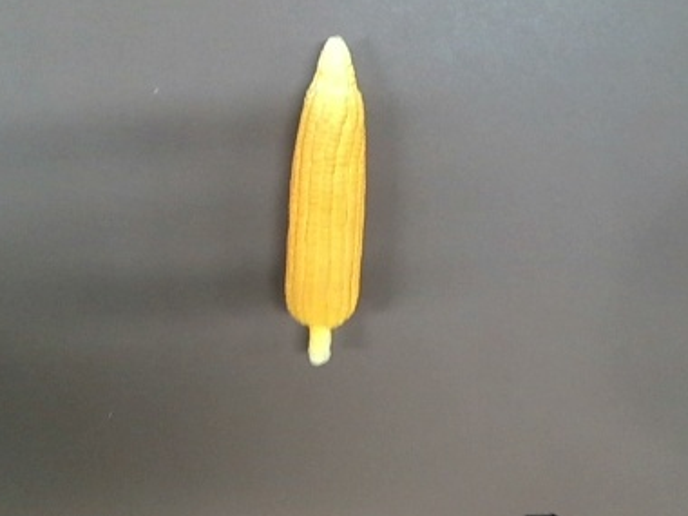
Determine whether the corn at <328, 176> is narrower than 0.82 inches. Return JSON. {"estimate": false}
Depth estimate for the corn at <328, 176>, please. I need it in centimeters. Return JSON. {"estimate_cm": 43.0}
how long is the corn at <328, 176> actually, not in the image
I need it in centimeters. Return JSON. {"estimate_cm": 21.5}
